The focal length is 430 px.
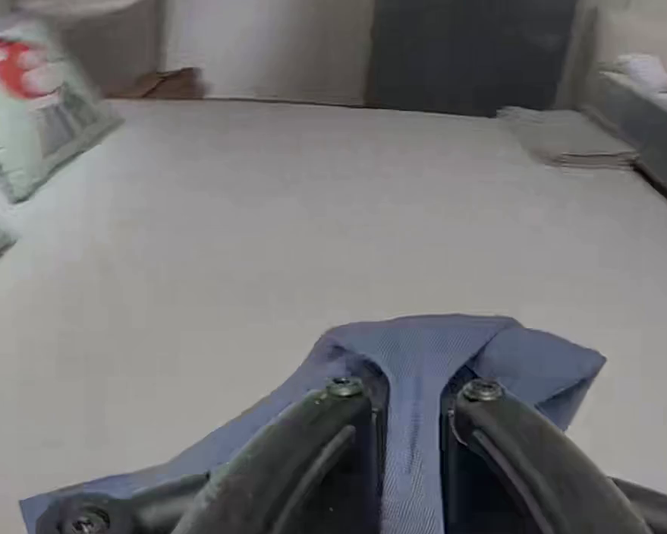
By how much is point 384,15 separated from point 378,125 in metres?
1.734

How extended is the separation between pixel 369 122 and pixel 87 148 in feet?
2.437

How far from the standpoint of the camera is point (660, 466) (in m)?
0.370

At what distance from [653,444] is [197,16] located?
115.88 inches

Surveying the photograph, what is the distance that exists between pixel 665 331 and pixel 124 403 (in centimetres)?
74.4

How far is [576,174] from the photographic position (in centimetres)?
94.1

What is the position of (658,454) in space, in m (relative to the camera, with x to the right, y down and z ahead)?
(0.357, 0.244, 0.383)

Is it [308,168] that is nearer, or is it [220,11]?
[308,168]

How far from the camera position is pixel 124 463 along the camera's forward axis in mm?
401

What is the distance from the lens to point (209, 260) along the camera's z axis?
0.658m

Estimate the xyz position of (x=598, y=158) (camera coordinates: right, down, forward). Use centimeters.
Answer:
(69.1, -26.8, 95.5)

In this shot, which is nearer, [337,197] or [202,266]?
[202,266]

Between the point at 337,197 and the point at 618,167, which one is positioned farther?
the point at 618,167

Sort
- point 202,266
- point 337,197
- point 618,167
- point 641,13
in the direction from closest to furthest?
1. point 202,266
2. point 337,197
3. point 618,167
4. point 641,13

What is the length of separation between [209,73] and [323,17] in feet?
2.769

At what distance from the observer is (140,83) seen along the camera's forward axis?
65.74 inches

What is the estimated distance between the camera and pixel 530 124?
3.643 ft

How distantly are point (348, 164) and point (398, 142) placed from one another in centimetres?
18.8

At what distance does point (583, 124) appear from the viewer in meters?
1.112

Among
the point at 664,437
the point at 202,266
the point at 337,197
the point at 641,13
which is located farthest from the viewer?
the point at 641,13

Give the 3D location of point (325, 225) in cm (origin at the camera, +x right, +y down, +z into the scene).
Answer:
(-1.4, -7.1, 74.1)

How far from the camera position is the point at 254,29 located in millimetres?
2433

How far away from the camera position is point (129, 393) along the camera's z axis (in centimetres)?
46.8
